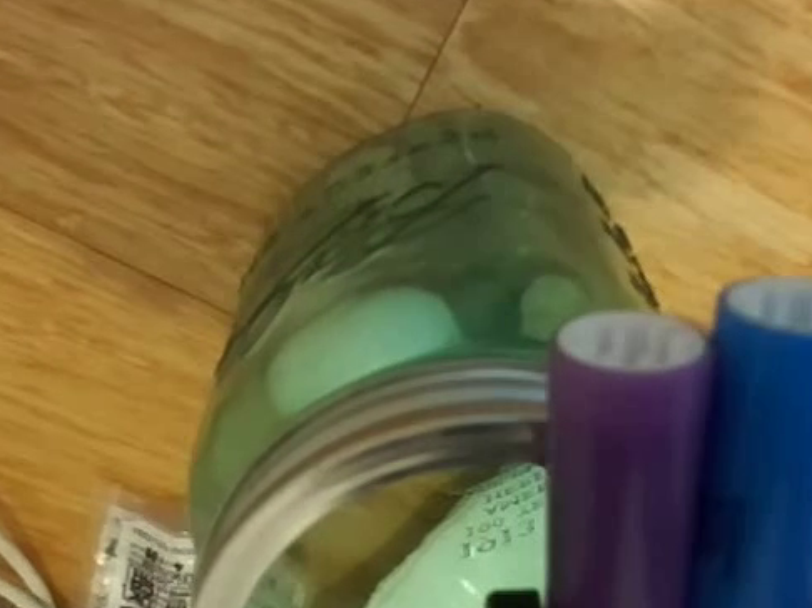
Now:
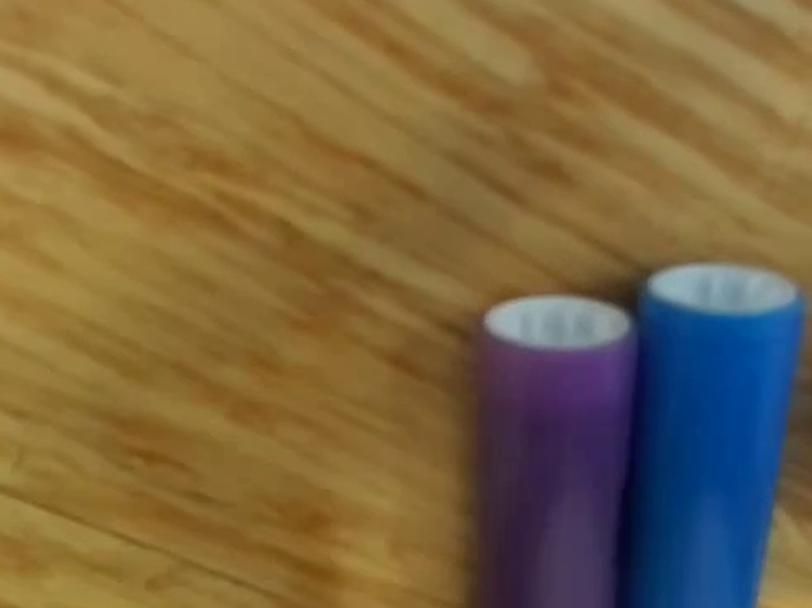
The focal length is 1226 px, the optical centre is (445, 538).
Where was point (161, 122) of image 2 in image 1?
out of view
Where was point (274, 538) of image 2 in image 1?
out of view
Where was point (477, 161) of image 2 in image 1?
out of view
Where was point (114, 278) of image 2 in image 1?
out of view
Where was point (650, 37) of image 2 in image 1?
out of view
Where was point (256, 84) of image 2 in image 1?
out of view
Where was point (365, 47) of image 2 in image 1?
out of view
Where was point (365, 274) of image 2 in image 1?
out of view
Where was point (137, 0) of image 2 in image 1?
out of view
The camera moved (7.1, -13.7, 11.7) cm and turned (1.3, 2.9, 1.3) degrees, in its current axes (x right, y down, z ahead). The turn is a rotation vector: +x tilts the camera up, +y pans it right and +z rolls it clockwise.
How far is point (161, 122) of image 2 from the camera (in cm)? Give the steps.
In image 1: out of view, so can't triangulate
Estimated depth ≈ 13.0 cm
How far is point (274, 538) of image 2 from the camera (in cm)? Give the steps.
In image 1: out of view, so can't triangulate
Estimated depth ≈ 15.5 cm
